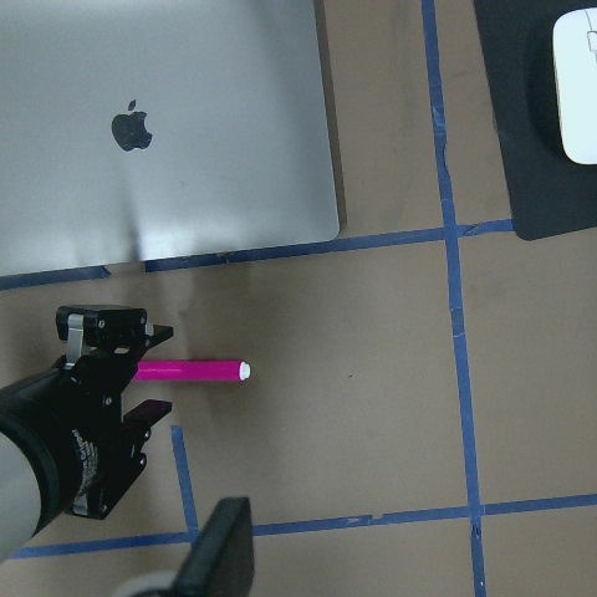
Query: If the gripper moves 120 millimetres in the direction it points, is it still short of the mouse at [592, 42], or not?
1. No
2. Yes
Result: 2
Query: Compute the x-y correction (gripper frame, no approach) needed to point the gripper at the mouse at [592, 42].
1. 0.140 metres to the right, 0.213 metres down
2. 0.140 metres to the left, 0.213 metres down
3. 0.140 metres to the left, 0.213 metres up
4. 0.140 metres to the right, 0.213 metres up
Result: 4
